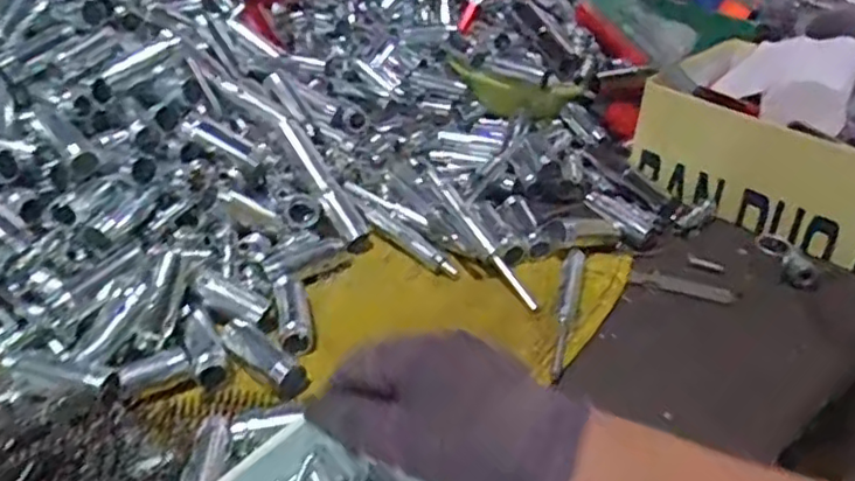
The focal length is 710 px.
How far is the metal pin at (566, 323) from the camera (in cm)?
55.3
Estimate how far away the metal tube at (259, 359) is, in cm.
49.4
